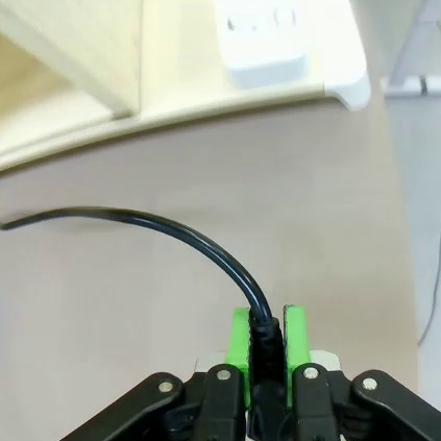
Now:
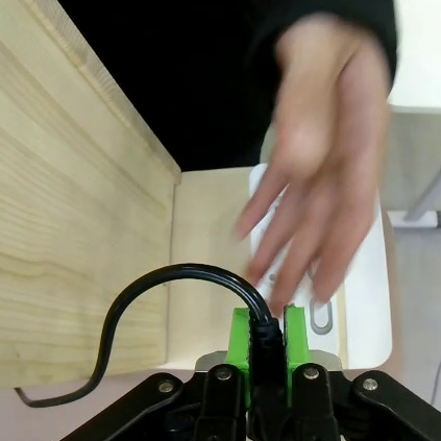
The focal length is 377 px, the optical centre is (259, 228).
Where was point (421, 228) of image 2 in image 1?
[407, 95]
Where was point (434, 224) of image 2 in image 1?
[418, 89]
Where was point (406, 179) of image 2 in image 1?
[385, 51]
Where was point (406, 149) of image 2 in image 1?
[381, 24]
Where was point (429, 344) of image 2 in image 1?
[428, 208]
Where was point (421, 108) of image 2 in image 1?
out of view
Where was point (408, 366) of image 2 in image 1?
[410, 232]
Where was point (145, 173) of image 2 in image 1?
out of view
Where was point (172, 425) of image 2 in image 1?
on the gripper
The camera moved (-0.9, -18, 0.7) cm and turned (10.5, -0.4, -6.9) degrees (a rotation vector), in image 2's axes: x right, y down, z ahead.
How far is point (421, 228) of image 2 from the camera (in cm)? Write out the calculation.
Same point in image 1: (407, 95)
Lens distortion: too large to triangulate
Depth by eye ≈ 128.9 cm
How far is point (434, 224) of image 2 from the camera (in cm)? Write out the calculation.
Same point in image 1: (418, 89)
Lens distortion: too large to triangulate
Depth by eye ≈ 124.8 cm
